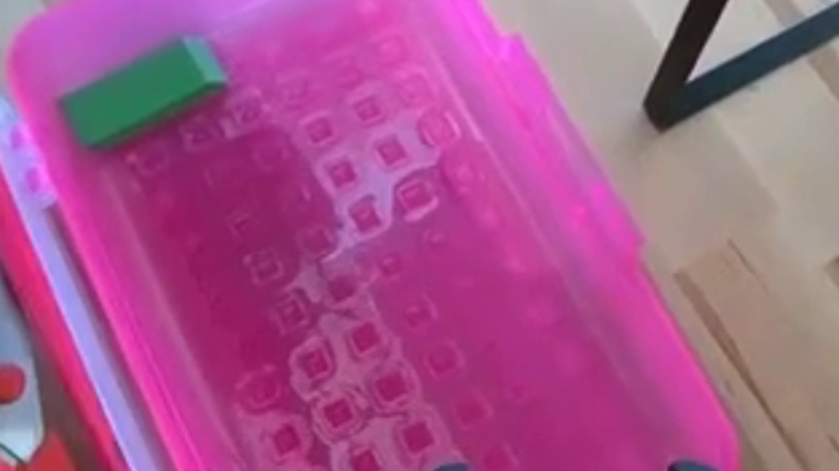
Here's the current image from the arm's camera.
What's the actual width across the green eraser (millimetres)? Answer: 22
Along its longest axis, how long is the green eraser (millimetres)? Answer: 48
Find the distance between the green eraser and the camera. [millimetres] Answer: 275
